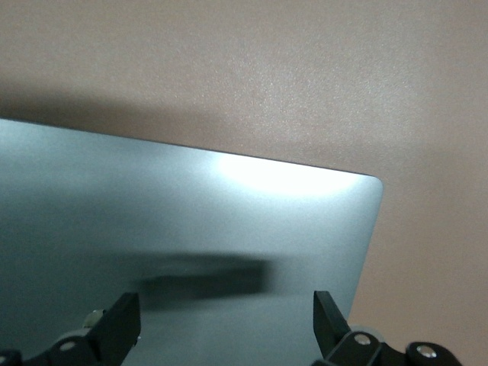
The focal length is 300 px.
- end effector tip to the lid near (x=191, y=221) distance: 1.9 inches
